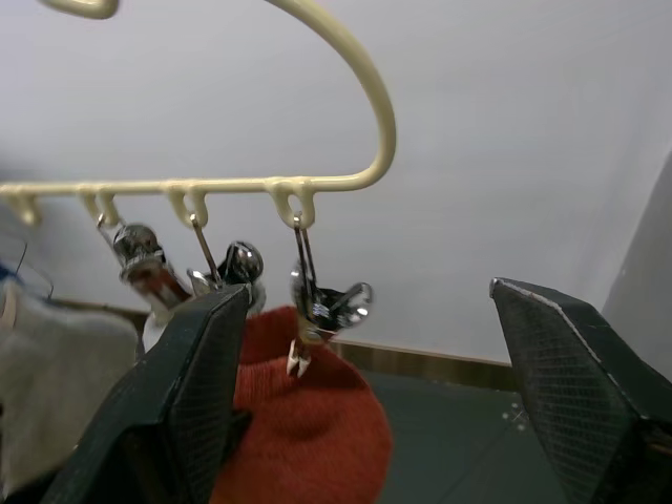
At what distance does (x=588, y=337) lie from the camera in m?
0.07

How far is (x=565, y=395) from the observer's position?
73mm

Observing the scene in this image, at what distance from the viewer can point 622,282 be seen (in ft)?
2.73

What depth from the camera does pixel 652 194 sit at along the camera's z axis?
745 mm

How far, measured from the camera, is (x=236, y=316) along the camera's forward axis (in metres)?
0.10

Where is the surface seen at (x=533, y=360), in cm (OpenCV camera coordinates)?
(4.1, 2.3, 8.5)

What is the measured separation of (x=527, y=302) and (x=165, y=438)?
0.252ft

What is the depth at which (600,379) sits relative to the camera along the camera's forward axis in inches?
2.57

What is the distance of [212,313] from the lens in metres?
0.08

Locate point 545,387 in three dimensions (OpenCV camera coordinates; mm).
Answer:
(41, 27, 80)

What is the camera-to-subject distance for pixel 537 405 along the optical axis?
3.29 inches

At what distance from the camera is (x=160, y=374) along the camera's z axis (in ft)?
0.22

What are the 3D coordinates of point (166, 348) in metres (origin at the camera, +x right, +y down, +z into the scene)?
(-0.030, 0.017, 0.073)
